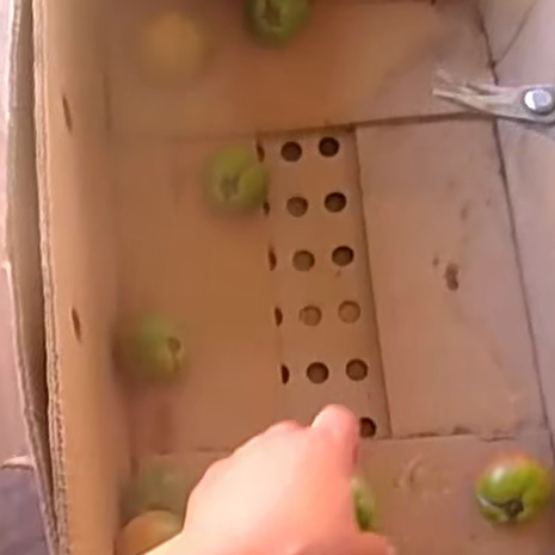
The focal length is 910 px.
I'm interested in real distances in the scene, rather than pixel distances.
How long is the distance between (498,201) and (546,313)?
0.333 ft

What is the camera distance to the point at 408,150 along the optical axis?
75.2cm

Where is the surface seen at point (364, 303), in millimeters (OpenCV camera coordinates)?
(69, 22, 726)

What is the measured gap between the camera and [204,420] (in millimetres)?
686

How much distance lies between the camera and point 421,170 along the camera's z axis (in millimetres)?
749

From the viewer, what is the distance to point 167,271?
72.2cm

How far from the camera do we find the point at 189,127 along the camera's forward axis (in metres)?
0.74

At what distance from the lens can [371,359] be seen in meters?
0.71

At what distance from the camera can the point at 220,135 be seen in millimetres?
748

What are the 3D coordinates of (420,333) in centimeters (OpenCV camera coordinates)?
(11.2, 4.5, 71.5)

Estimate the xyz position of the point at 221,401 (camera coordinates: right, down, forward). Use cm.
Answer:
(-4.3, 9.6, 69.3)

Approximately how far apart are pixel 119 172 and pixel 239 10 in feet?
0.52

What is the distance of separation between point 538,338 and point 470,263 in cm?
7.9

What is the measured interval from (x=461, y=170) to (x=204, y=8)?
0.24 meters

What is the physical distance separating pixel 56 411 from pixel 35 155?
145 millimetres

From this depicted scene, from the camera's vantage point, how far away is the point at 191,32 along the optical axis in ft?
2.43

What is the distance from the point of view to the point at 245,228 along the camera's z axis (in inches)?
29.05
